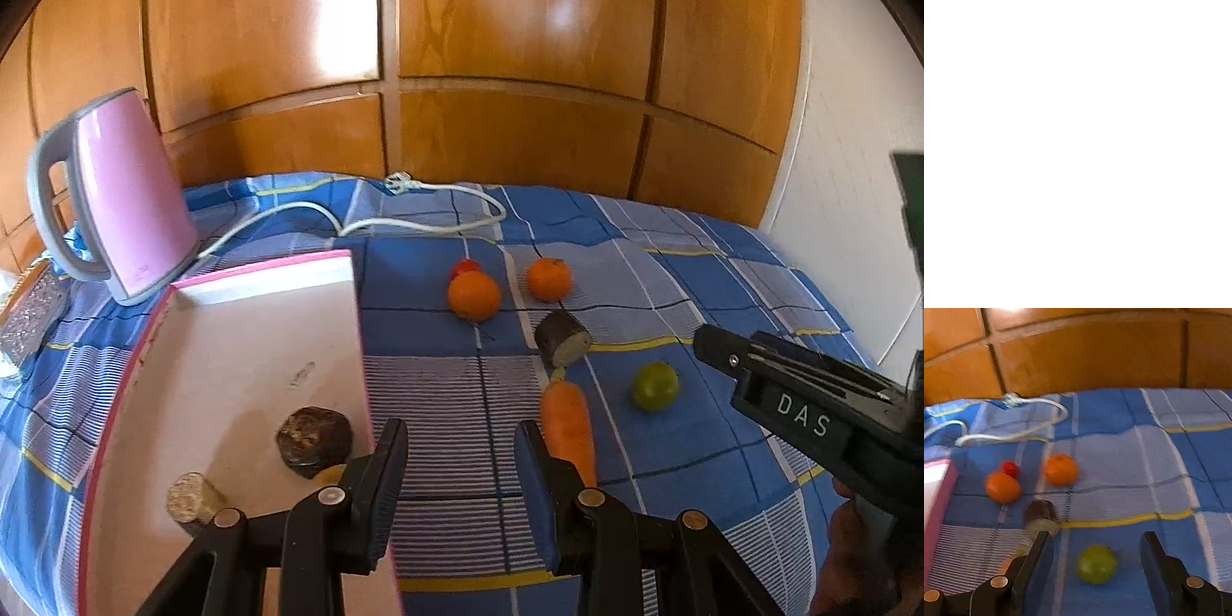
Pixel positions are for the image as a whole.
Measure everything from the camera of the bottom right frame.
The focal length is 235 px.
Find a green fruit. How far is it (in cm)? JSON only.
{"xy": [1096, 564], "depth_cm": 16.7}
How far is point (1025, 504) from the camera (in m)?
0.256
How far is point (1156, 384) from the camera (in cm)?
45.4
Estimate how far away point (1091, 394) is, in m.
0.428
